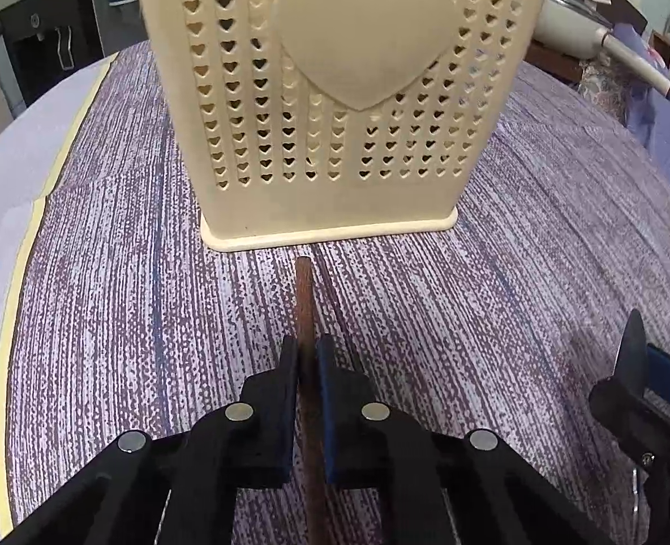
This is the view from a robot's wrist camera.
Of the spot at (80,164) and the spot at (72,390), the one nearer the lens is the spot at (72,390).
Taking depth into account, the spot at (72,390) and the spot at (146,169) are 13.8 cm apart.
The spot at (146,169) lies at roughly 18.5 cm from the camera.
Of the spot at (519,104) and the spot at (60,256), the more distant from the viewpoint is the spot at (519,104).
The straight-line distance between the spot at (217,60) and the spot at (316,37) is 3.0 cm.
Along the camera's viewing axis, the spot at (217,60) is 8.3 cm out.
